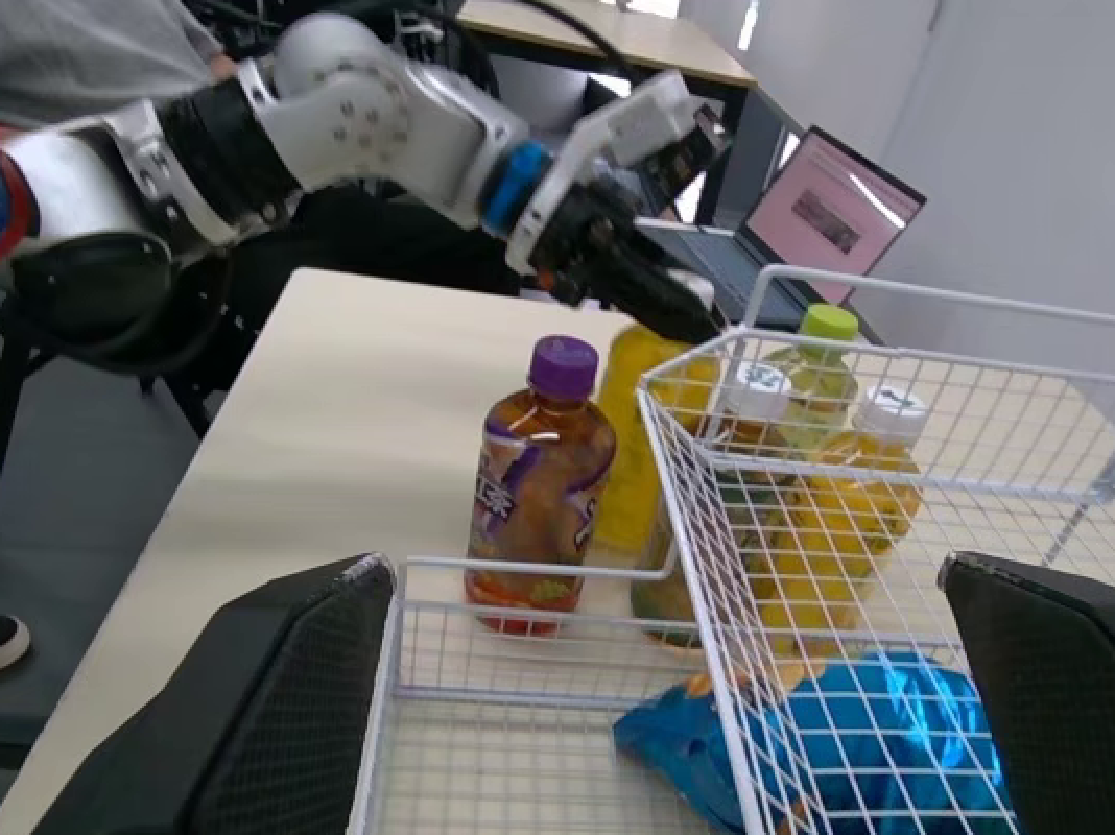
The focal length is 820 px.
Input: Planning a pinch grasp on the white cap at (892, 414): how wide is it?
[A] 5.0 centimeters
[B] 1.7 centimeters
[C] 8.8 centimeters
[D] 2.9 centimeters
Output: [D] 2.9 centimeters
